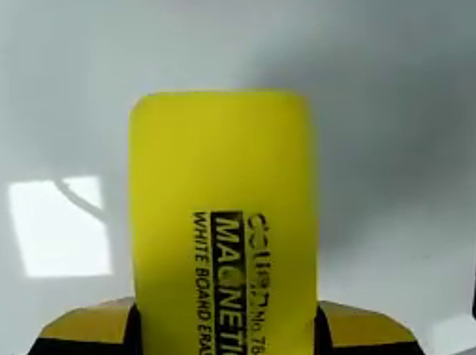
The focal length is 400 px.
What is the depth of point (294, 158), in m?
0.094
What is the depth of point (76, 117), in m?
0.204
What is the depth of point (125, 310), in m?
0.089
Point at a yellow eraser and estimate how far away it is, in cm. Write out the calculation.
Location: (224, 228)
Endpoints: (133, 274), (316, 266)
Span in the image = √((316 - 133)² + (274 - 266)²) = 183 px
Real span ≈ 4.4 cm
Distance = focal length × real span / span in the image = 400 × 4.4 / 183 = 9.6 cm
